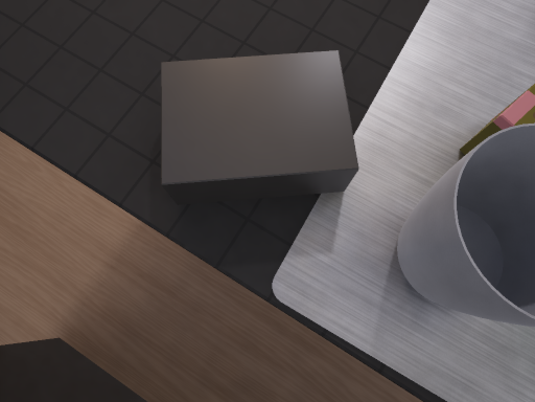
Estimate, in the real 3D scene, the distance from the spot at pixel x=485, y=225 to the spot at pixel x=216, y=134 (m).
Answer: Roughly 0.196 metres
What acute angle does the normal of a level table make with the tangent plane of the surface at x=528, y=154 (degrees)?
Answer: Roughly 3 degrees
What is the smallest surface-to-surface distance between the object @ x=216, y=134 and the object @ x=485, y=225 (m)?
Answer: Roughly 0.040 metres
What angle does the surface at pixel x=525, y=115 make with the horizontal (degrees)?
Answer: Roughly 0 degrees
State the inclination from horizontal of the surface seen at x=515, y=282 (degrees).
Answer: Roughly 80 degrees
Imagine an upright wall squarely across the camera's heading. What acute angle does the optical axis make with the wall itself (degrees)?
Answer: Roughly 17 degrees
